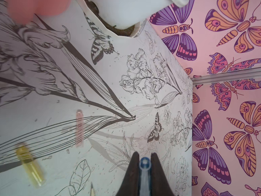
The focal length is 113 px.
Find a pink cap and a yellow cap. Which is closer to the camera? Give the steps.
Pink cap: pixel (79, 130), depth ≈ 17.7 cm
Yellow cap: pixel (29, 165), depth ≈ 13.2 cm
Compare the depths: 13.2 < 17.7
Answer: yellow cap
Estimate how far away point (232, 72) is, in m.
0.60
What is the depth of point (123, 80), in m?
0.26
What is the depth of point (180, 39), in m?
0.45
